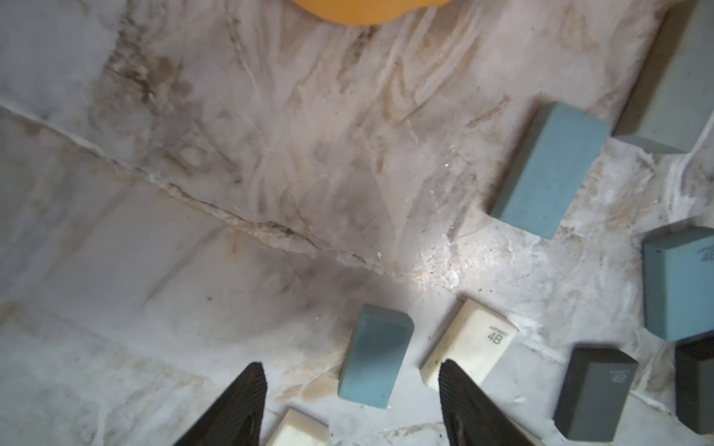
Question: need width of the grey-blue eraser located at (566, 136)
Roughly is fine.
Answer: It measures about 1 inch.

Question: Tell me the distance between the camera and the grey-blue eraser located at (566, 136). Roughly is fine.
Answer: Around 4 inches.

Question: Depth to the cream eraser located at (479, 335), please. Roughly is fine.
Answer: 4 inches, roughly.

